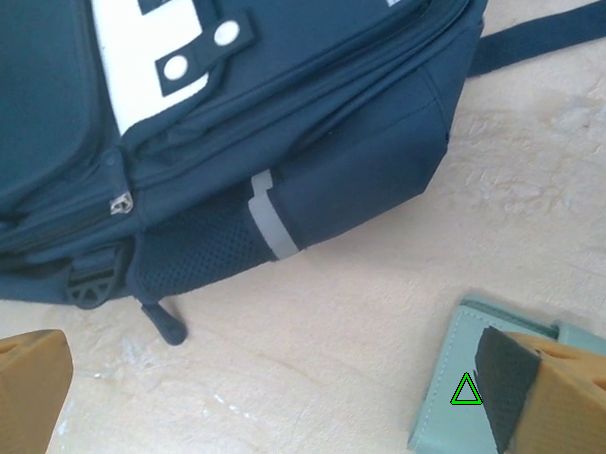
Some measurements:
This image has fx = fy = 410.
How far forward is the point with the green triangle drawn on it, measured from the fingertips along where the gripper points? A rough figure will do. ~6 cm.
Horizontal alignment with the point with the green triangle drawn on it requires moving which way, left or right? Right.
